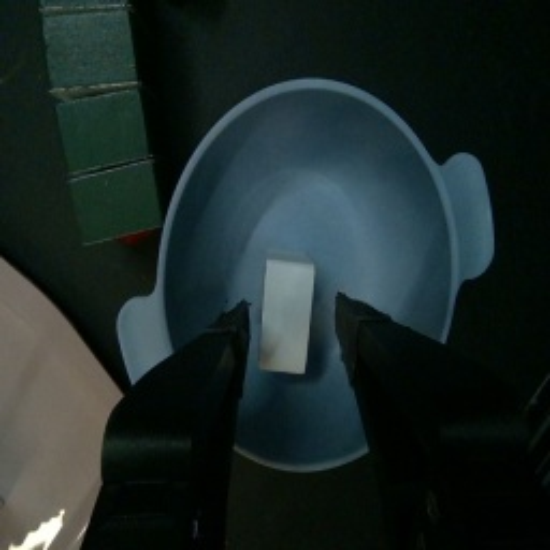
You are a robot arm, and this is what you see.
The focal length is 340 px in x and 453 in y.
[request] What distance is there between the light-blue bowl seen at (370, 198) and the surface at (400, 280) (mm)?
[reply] Looks like 34 mm.
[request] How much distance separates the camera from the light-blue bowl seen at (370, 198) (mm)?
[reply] 167 mm.
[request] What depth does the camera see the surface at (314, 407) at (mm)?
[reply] Its depth is about 165 mm.
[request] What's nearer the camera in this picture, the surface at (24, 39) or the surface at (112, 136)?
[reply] That would be the surface at (112, 136).
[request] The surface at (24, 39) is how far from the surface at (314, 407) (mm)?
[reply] That's roughly 193 mm.
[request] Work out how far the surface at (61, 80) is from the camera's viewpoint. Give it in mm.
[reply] It's about 131 mm away.
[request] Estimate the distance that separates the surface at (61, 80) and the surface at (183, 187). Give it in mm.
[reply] That's roughly 61 mm.
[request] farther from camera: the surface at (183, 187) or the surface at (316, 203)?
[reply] the surface at (316, 203)
